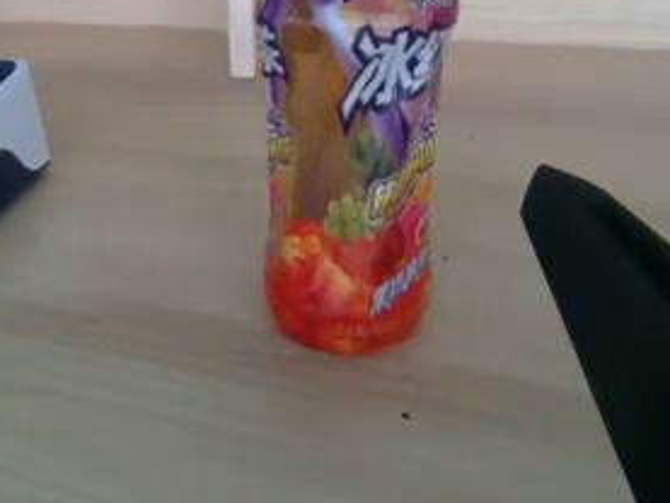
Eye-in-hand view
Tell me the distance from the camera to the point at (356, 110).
0.261 metres
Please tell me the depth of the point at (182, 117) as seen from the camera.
0.519 metres
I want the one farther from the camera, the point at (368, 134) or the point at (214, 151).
the point at (214, 151)
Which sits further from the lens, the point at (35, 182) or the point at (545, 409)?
the point at (35, 182)
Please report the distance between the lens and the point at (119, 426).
0.288 metres
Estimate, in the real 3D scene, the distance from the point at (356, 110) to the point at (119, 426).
0.143 metres
